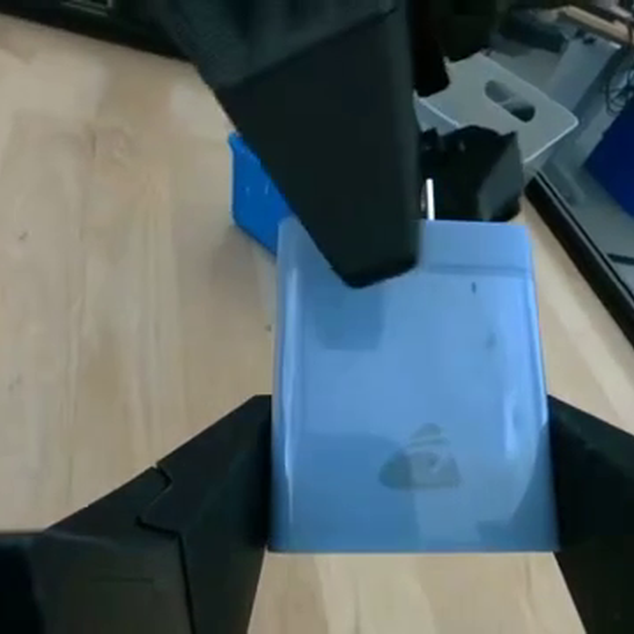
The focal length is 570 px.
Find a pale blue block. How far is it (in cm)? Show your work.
Position in the image: (414, 388)
Edges: (275, 384), (543, 384)
Span in the image = 543 - 275 = 268 px
Actual span ≈ 4.2 cm
Distance from the camera = focal length * actual span / span in the image = 570 * 4.2 / 268 = 8.9 cm
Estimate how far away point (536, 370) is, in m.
0.089
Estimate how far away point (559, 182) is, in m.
2.960
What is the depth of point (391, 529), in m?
0.081
